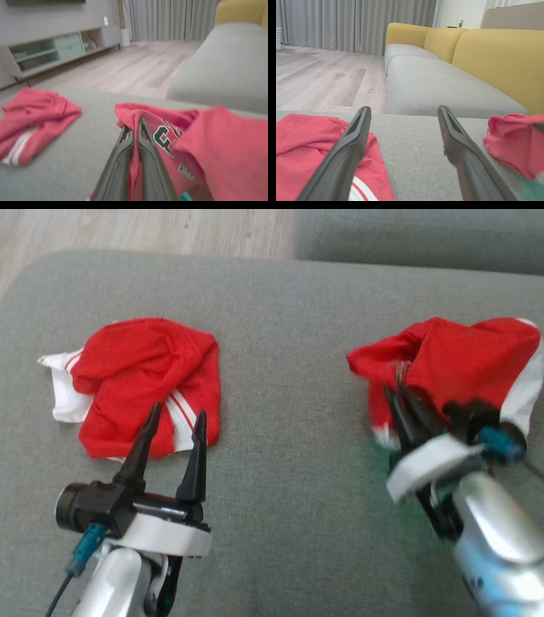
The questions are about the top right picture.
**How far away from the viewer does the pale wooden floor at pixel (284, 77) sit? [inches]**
62.6 in

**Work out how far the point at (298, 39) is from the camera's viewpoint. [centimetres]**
318.9 cm

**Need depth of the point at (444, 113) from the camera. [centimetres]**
10.1 cm

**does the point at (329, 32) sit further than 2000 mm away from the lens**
yes

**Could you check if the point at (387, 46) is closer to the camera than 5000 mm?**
yes

